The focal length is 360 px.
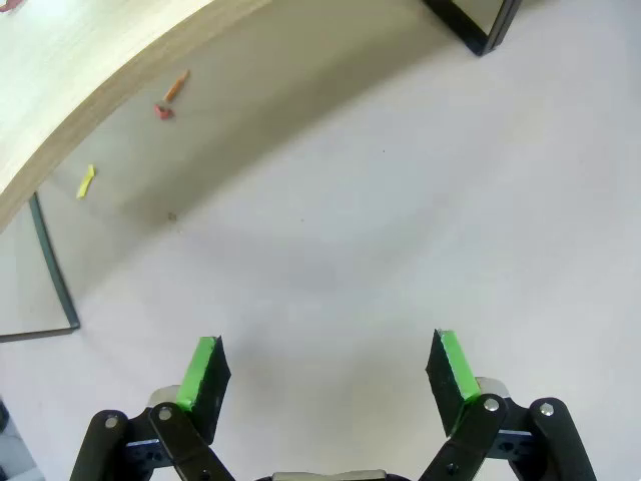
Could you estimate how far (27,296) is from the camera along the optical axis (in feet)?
0.885

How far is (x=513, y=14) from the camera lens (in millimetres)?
188

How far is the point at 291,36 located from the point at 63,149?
0.705ft

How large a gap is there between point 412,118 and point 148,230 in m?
0.211

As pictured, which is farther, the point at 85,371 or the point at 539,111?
the point at 85,371

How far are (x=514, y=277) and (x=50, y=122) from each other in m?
0.263

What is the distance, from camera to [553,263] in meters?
0.219

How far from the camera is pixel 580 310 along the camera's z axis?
213 mm

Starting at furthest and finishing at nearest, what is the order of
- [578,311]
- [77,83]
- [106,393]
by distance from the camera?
[106,393] → [578,311] → [77,83]

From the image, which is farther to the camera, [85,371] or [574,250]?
[85,371]

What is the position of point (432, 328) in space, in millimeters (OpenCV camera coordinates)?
(72, 53, 226)

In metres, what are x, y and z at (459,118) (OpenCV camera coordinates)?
(0.098, -0.090, 0.235)

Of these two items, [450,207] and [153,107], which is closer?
[450,207]

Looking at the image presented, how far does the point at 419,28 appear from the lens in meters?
0.244

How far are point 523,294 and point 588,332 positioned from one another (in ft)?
0.218

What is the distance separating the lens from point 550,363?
0.699 ft

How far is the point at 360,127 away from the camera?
24.3 cm

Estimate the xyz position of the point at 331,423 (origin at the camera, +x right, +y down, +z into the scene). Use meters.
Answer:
(0.007, 0.121, 0.229)

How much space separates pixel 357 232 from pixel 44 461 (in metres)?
0.402

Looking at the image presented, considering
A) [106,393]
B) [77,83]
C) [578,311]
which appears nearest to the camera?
[77,83]

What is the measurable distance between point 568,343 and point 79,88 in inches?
12.09

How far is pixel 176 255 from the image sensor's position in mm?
252

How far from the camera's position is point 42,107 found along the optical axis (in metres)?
0.093
